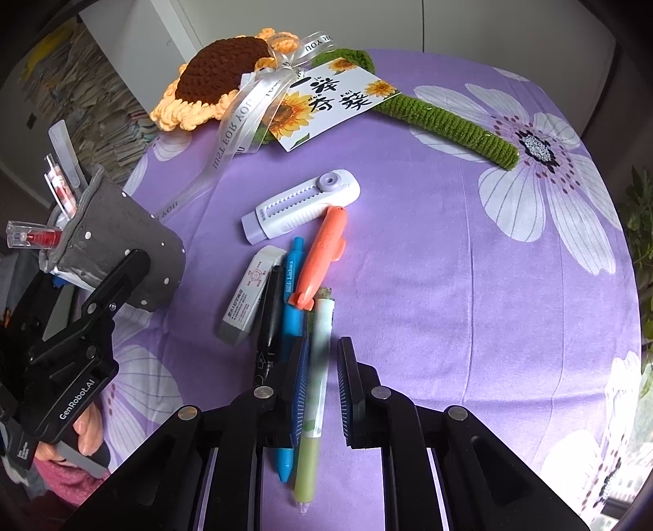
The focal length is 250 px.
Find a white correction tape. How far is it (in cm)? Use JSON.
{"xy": [302, 204], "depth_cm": 15.1}
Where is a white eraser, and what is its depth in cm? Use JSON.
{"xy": [250, 298], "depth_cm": 14.0}
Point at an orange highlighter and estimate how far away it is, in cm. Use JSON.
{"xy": [322, 258], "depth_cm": 13.6}
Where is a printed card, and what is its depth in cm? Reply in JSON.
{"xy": [326, 102], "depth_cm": 17.0}
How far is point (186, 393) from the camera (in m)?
0.135
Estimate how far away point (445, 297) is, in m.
0.130
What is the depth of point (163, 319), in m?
0.157
